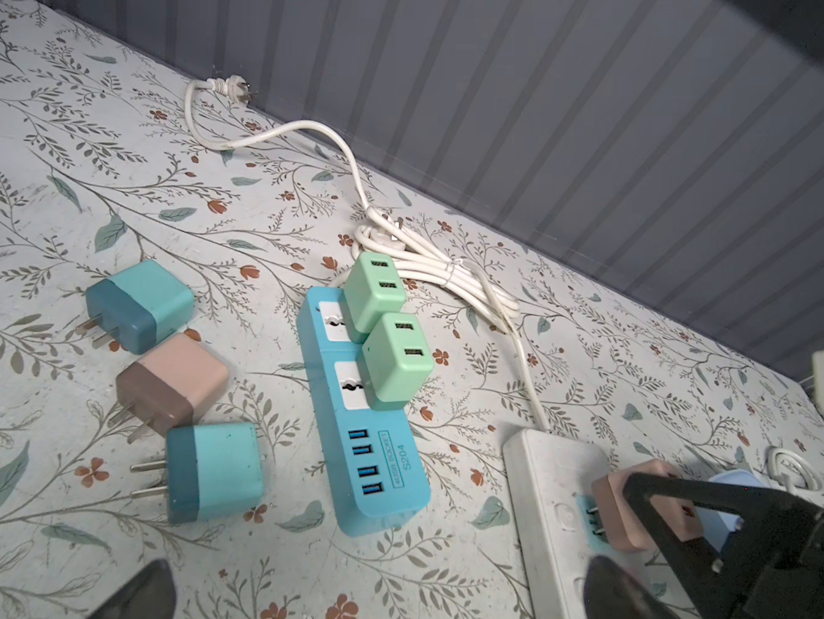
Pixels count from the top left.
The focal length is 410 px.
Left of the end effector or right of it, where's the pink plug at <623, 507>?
right
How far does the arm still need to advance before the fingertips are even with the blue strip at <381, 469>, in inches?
~4.8 inches
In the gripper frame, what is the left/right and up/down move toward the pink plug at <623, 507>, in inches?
right: 5.9 inches; down: 4.2 inches
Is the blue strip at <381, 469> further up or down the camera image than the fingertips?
up
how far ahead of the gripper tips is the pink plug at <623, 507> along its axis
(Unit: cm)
~12.0 centimetres
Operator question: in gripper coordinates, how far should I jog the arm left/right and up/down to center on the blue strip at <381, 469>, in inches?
right: 0.2 inches; down: 3.1 inches
